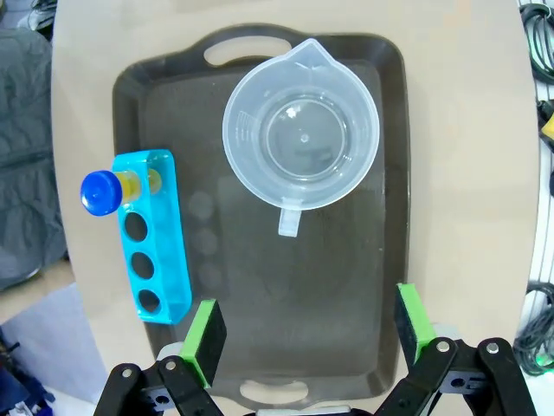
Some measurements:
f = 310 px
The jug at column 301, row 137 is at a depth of 291 mm.
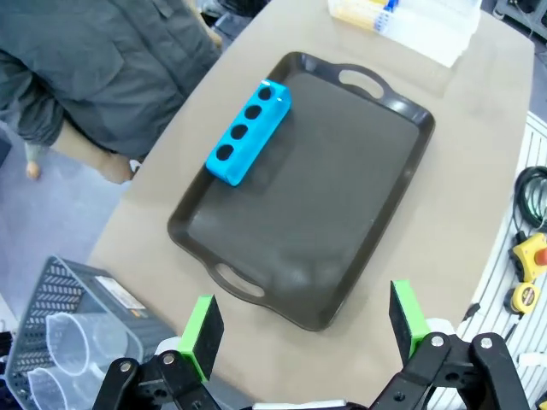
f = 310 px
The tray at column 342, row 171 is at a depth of 471 mm.
